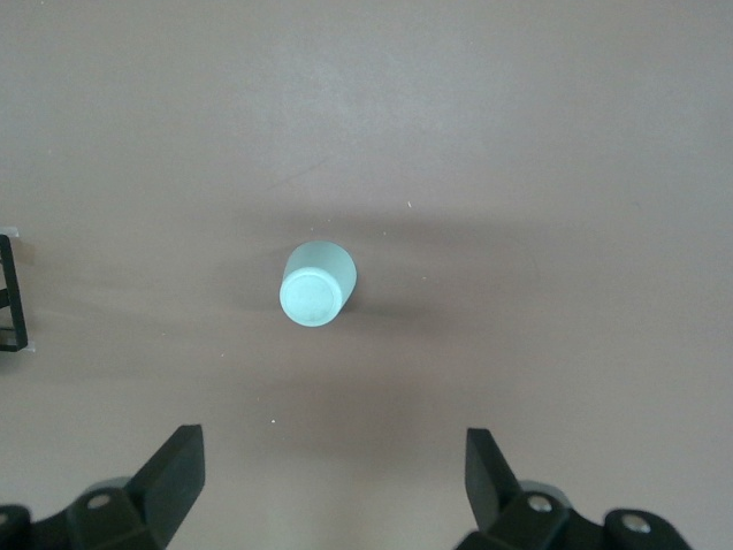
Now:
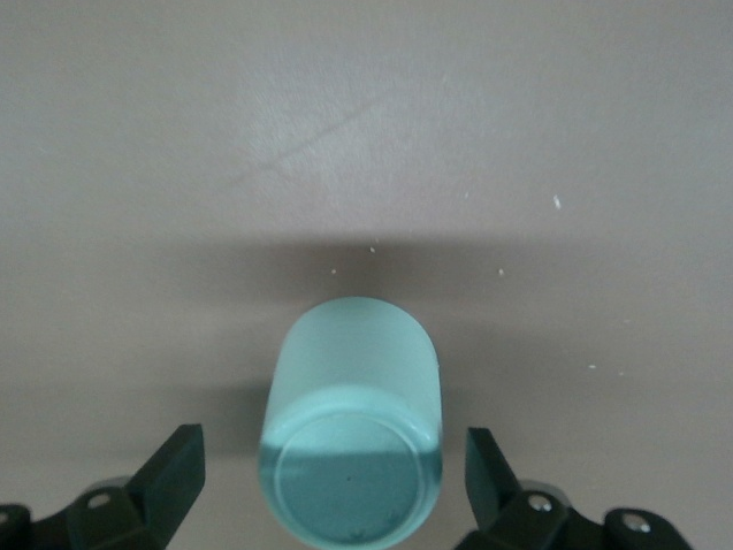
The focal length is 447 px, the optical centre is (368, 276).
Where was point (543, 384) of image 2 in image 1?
[403, 284]
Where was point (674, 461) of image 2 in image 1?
[461, 323]
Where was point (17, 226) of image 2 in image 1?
[173, 201]
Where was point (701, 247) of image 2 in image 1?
[472, 227]
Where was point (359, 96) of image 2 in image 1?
[325, 154]
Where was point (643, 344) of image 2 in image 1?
[447, 269]
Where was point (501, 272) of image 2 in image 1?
[384, 233]
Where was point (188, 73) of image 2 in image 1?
[252, 139]
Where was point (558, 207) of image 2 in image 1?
[410, 206]
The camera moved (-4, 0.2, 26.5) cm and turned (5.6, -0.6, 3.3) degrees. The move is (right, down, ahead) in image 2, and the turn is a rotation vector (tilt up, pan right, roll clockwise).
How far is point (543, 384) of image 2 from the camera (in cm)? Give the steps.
Same point in image 1: (403, 284)
Lens distortion: small
Corrected for the turn = (403, 284) rotated by (-5.6, 0.6, -3.3) degrees = (410, 326)
Disparity in x = 410 - 543 = -133 px
Pixels from centre = 410 - 368 = 42 px
Depth = (focal length * move right - pixels from centre * move ahead) / disparity = (447 * (-4) - 42 * 26.5) / (-133) = (-1788 - 1113) / (-133) = -2901 / (-133) = 21.8 cm
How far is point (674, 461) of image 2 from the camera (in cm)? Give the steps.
Same point in image 1: (461, 323)
Lens distortion: small
Corrected for the turn = (461, 323) rotated by (-5.6, 0.6, -3.3) degrees = (471, 362)
Disparity in x = 471 - 674 = -203 px
Pixels from centre = 471 - 368 = 103 px
Depth = (focal length * move right - pixels from centre * move ahead) / disparity = (447 * (-4) - 103 * 26.5) / (-203) = (-1788 - 2729.5) / (-203) = -4517.5 / (-203) = 22.3 cm
